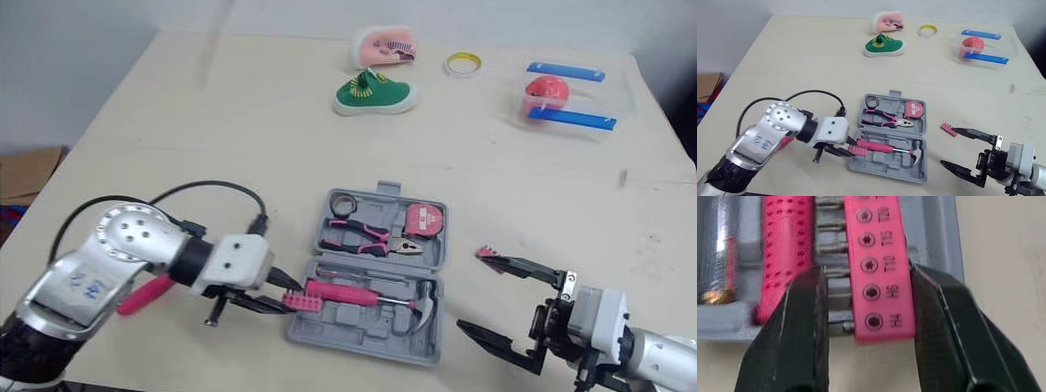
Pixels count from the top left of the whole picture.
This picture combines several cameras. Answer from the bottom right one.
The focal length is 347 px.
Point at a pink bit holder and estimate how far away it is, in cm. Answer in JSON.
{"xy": [873, 259], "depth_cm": 9.8}
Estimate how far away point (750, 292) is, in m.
0.14
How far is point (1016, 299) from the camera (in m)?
0.14
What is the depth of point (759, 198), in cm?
15.2
